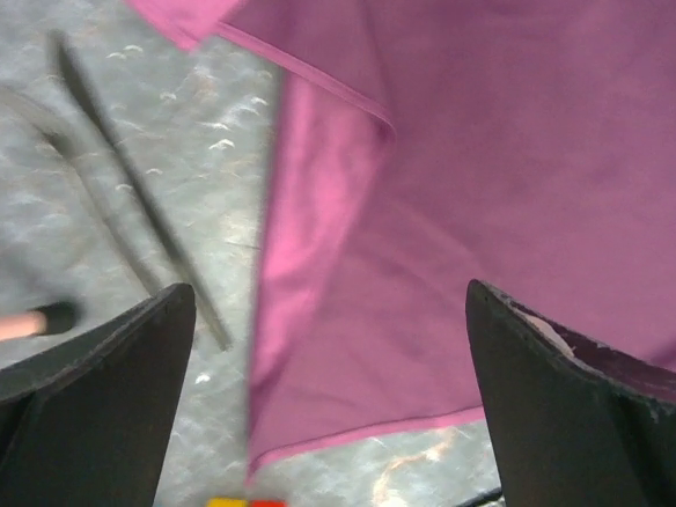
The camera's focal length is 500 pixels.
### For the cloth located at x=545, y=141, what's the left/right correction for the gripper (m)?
right by 0.130 m

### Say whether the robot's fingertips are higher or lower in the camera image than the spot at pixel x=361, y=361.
higher

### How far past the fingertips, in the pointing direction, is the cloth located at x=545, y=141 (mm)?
roughly 150 mm

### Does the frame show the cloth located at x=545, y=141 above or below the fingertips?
above

